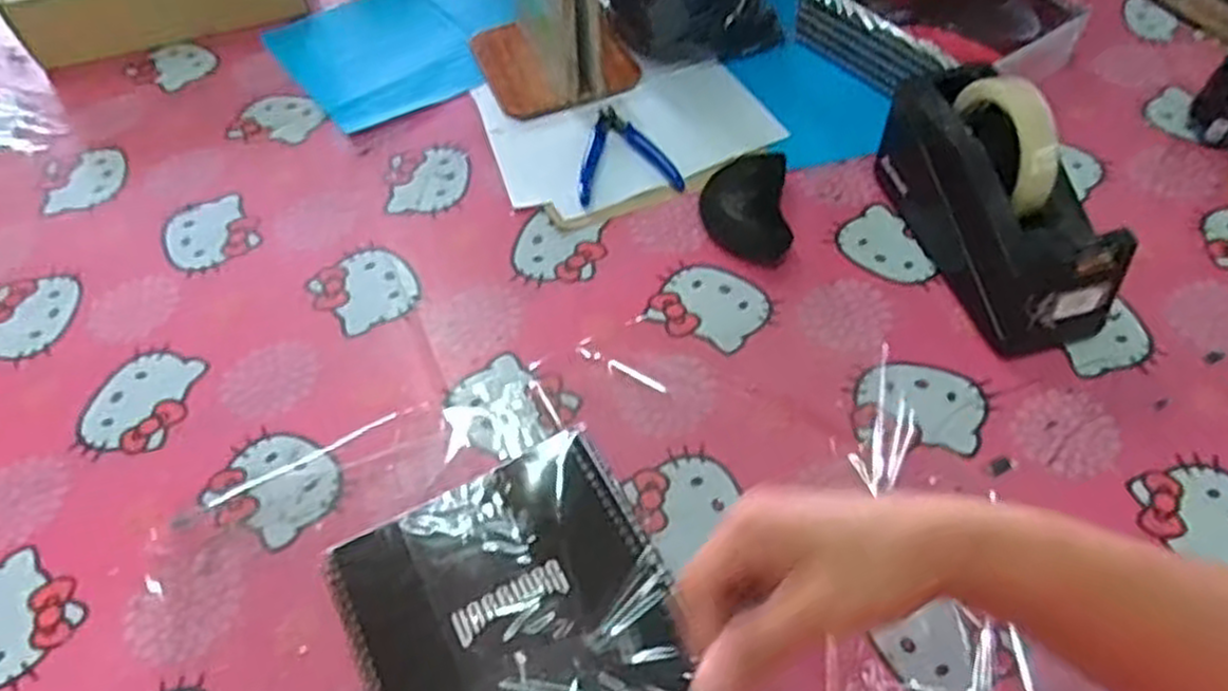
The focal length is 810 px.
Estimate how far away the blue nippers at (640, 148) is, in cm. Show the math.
Edges: (577, 179), (685, 180)
Real size ~ 9.1 cm
Size in pixels = sqrt((685 - 577)**2 + (180 - 179)**2) = 108 px
Distance from the camera = focal length * real size / size in pixels = 810 * 9.1 / 108 = 68.2 cm
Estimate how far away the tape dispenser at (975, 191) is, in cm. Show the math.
Edges: (913, 76), (1087, 339)
Real size ~ 21.8 cm
Size in pixels = sqrt((1087 - 913)**2 + (339 - 76)**2) = 315 px
Distance from the camera = focal length * real size / size in pixels = 810 * 21.8 / 315 = 56.1 cm
